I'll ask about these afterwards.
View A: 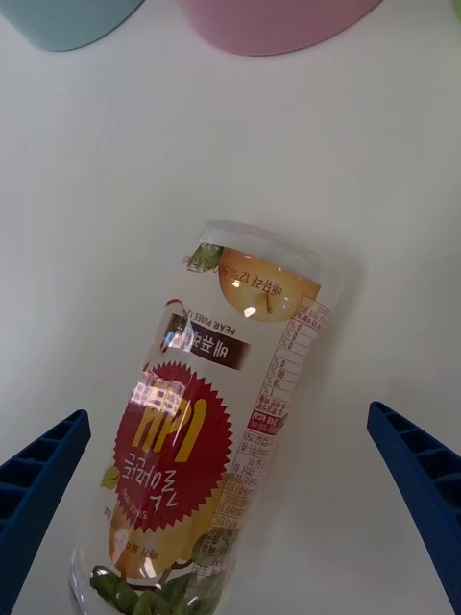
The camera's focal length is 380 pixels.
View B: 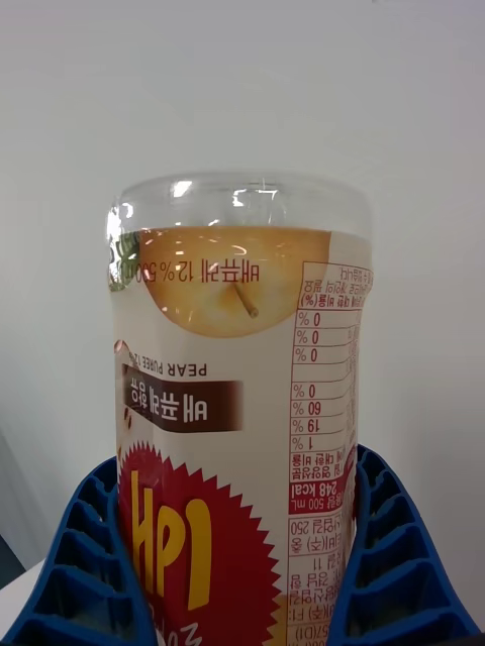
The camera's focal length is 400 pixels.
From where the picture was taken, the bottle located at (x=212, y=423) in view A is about 13.2 centimetres away.
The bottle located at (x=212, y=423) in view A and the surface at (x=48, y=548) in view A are 16.4 centimetres apart.
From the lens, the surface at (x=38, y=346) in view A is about 24.4 centimetres away.
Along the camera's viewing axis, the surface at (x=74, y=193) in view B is 46.9 centimetres out.
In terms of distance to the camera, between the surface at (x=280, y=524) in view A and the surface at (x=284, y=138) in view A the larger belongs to the surface at (x=284, y=138) in view A.
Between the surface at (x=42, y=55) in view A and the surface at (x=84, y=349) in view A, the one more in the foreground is the surface at (x=84, y=349) in view A.
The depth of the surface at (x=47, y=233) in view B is 54.3 centimetres.
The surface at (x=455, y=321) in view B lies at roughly 24.7 centimetres from the camera.
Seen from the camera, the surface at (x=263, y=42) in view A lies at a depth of 20.8 centimetres.
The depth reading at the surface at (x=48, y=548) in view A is 21.7 centimetres.
